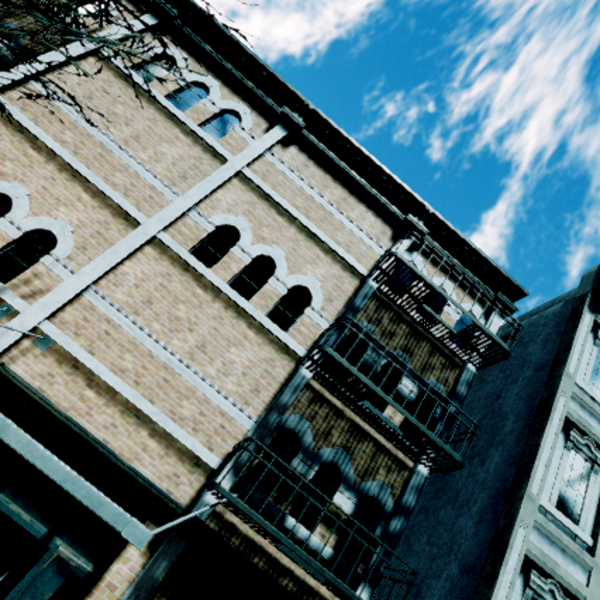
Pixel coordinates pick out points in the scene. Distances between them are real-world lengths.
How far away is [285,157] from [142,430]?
6.73 meters

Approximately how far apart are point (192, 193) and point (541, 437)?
340 inches

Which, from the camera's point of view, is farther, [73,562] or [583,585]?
[583,585]

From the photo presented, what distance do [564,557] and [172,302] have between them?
8531 mm

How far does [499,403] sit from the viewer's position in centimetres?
1119

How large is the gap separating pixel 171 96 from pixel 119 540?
29.4 feet

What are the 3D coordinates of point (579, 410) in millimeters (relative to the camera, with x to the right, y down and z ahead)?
(6116, 2410, 9280)

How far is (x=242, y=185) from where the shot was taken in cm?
1013

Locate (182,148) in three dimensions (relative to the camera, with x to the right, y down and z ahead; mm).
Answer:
(-2491, -3294, 10014)

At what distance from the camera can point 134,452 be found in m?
7.50

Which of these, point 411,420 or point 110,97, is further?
point 110,97

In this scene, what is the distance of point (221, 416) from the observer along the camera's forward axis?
26.5 feet

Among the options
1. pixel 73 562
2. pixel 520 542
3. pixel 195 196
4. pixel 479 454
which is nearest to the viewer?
pixel 73 562

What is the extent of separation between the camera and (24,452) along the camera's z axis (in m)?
4.55

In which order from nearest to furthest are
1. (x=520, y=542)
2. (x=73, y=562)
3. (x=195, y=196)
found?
(x=73, y=562), (x=520, y=542), (x=195, y=196)

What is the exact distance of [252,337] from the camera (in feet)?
28.9

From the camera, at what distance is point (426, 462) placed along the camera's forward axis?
8.45 metres

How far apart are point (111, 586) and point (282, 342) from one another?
4.47 meters

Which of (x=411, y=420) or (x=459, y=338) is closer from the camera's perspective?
(x=411, y=420)

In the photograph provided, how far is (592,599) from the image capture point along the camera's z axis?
761cm

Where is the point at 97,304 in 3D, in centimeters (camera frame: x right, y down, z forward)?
(-342, 7, 820)

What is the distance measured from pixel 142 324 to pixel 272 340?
2.32 metres

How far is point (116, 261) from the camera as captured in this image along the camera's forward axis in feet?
27.7
